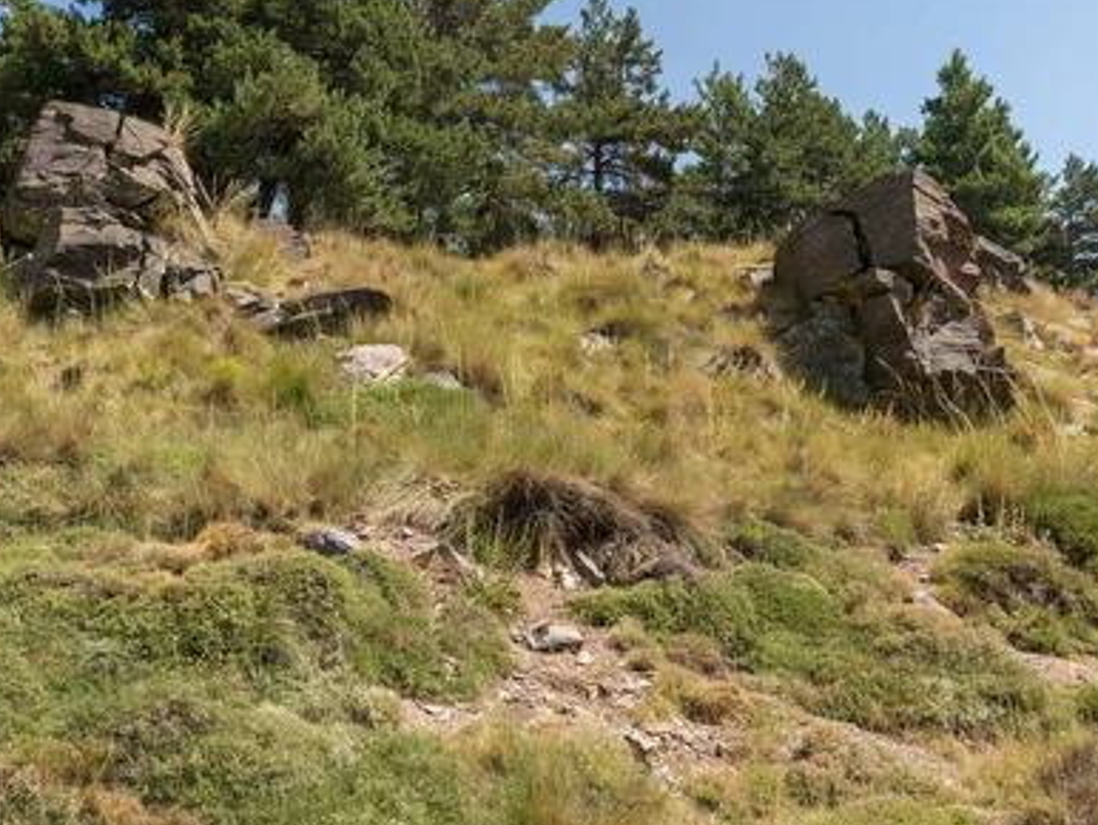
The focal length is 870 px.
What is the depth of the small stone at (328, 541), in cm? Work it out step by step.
Opposite edges: (301, 537), (361, 547)
Physical span ≈ 29.2 cm
Apparent span = √((361 - 301)² + (547 - 537)²) = 61 px
Distance from the camera = focal length · physical span / apparent span = 870 · 29.2 / 61 = 416.5 cm
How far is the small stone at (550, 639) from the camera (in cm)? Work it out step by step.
Opposite edges: (523, 638), (585, 638)
Physical span ≈ 27.6 cm
Apparent span = 585 - 523 = 62 px
Distance from the camera = focal length · physical span / apparent span = 870 · 27.6 / 62 = 387.3 cm
